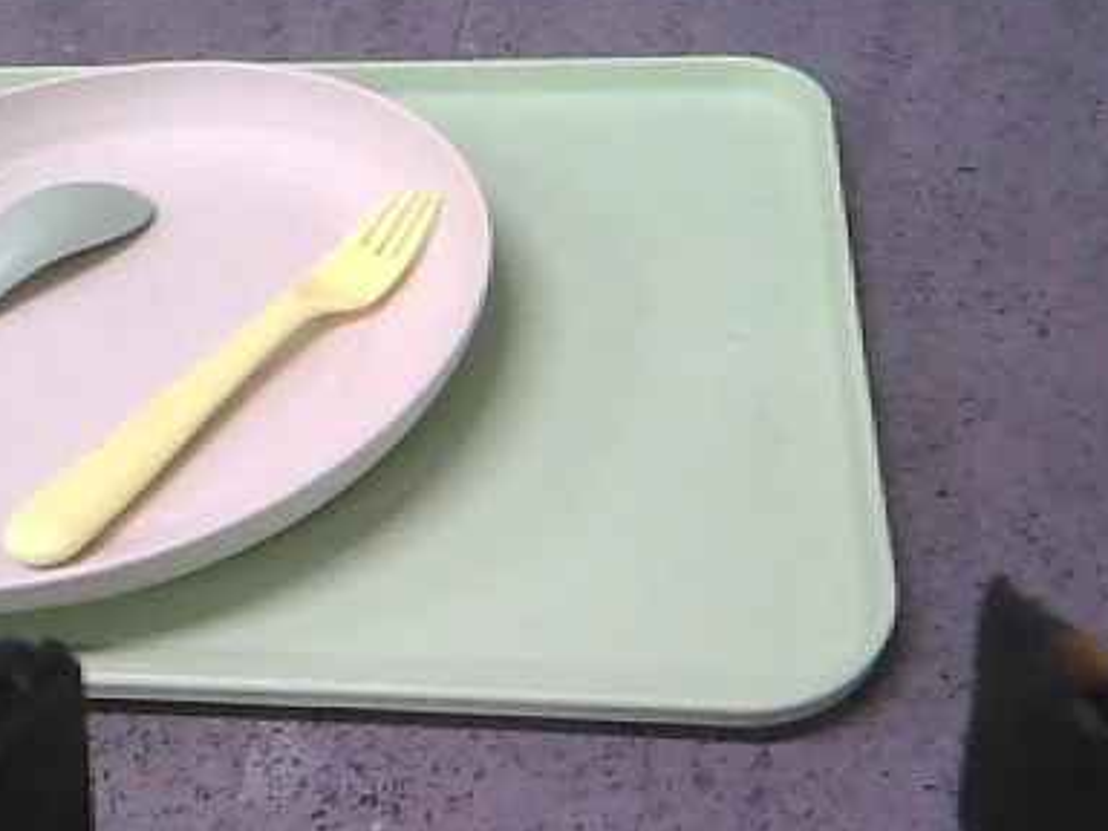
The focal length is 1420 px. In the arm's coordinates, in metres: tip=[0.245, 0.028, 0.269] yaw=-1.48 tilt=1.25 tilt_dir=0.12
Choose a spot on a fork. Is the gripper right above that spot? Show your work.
Fork: at (82, 503)
Spot straight below the gripper: below the image
Gap right in the image: about -0.121 m
Gap up in the image: about 0.179 m
Image right, in the arm's axes = (cos(yaw), sin(yaw)) = (cos(-1.48), sin(-1.48)) = (0.091, -0.996)
Image up, in the arm's axes = (-sin(yaw), cos(yaw)) = (0.996, 0.091)
Move = gap right * image right + gap up * image up = -0.121 * (0.091, -0.996) + 0.179 * (0.996, 0.091) = (0.167, 0.137) m
Target = tip + move = (0.245, 0.028) + (0.167, 0.137) = (0.412, 0.165) m
Distance to move = sqrt(0.167^2 + 0.137^2) = 0.216 m
Lined up (within 0.02 m)? 0.216 >= 0.02, so no
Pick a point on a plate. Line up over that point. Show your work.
Plate: at (261, 165)
Spot straight below the gripper: below the image
Gap right in the image: about -0.095 m
Gap up in the image: about 0.327 m
Image right, in the arm's axes = (cos(yaw), sin(yaw)) = (cos(-1.48), sin(-1.48)) = (0.091, -0.996)
Image up, in the arm's axes = (-sin(yaw), cos(yaw)) = (0.996, 0.091)
Move = gap right * image right + gap up * image up = -0.095 * (0.091, -0.996) + 0.327 * (0.996, 0.091) = (0.317, 0.124) m
Target = tip + move = (0.245, 0.028) + (0.317, 0.124) = (0.562, 0.152) m
Distance to move = sqrt(0.317^2 + 0.124^2) = 0.340 m
Lined up to begin with (within 0.02 m)? 0.340 >= 0.02, so no
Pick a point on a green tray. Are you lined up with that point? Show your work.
Green tray: at (627, 526)
Spot straight below the gripper: below the image
Gap right in the image: about 0.012 m
Gap up in the image: about 0.169 m
Image right, in the arm's axes = (cos(yaw), sin(yaw)) = (cos(-1.48), sin(-1.48)) = (0.091, -0.996)
Image up, in the arm's axes = (-sin(yaw), cos(yaw)) = (0.996, 0.091)
Move = gap right * image right + gap up * image up = 0.012 * (0.091, -0.996) + 0.169 * (0.996, 0.091) = (0.169, 0.003) m
Target = tip + move = (0.245, 0.028) + (0.169, 0.003) = (0.414, 0.031) m
Distance to move = sqrt(0.169^2 + 0.003^2) = 0.169 m
Lined up (within 0.02 m)? 0.169 >= 0.02, so no
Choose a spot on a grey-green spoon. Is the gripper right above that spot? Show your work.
Grey-green spoon: at (70, 217)
Spot straight below the gripper: below the image
Gap right in the image: about -0.148 m
Gap up in the image: about 0.293 m
Image right, in the arm's axes = (cos(yaw), sin(yaw)) = (cos(-1.48), sin(-1.48)) = (0.091, -0.996)
Image up, in the arm's axes = (-sin(yaw), cos(yaw)) = (0.996, 0.091)
Move = gap right * image right + gap up * image up = -0.148 * (0.091, -0.996) + 0.293 * (0.996, 0.091) = (0.278, 0.174) m
Target = tip + move = (0.245, 0.028) + (0.278, 0.174) = (0.523, 0.202) m
Distance to move = sqrt(0.278^2 + 0.174^2) = 0.328 m
Lined up (within 0.02 m)? 0.328 >= 0.02, so no
